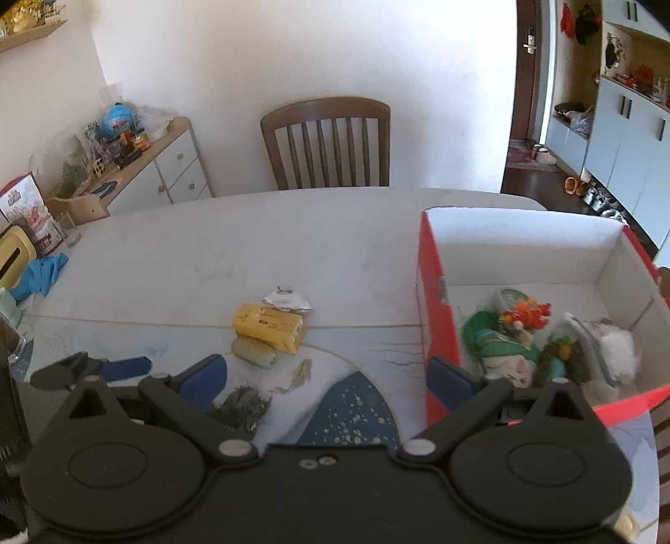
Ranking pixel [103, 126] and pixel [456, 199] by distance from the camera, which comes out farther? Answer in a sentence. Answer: It would be pixel [103, 126].
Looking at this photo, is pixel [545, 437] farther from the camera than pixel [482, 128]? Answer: No
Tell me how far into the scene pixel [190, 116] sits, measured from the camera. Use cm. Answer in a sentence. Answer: That's 102 cm.
